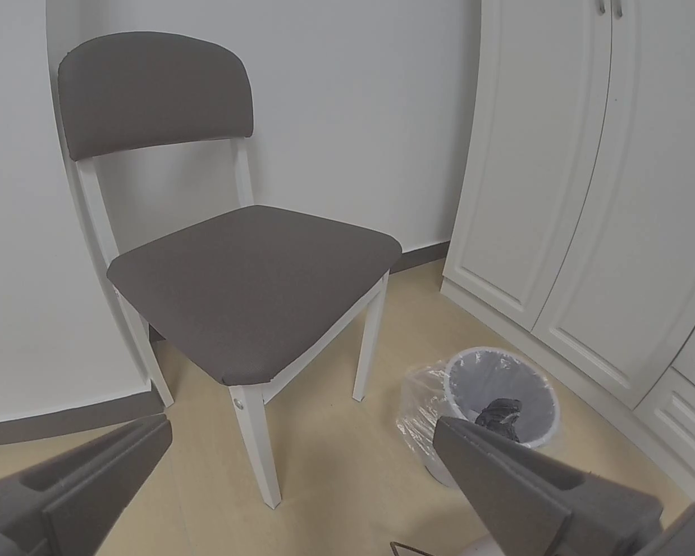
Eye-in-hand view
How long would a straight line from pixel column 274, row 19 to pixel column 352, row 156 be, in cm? about 46.9 centimetres
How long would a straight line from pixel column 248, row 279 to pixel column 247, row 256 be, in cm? about 6.8 centimetres
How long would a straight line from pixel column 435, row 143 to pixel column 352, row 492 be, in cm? about 117.2 centimetres
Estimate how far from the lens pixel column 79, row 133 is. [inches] about 11.0 inches
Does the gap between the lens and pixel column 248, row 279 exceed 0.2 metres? yes
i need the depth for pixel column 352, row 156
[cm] about 90.8 centimetres
